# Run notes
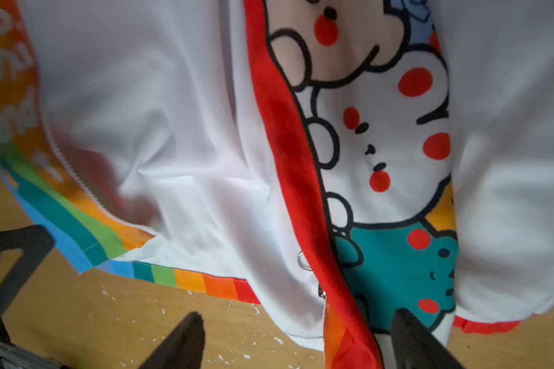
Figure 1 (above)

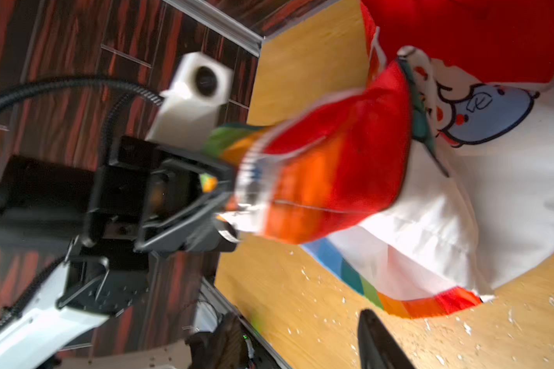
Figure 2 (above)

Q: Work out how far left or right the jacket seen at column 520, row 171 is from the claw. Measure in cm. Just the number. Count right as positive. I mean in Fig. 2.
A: 23.8
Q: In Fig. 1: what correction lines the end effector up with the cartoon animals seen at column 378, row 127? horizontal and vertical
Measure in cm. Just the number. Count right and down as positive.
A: [4.4, -4.9]
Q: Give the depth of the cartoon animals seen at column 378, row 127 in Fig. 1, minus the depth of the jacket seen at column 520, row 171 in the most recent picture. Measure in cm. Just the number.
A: -14.1
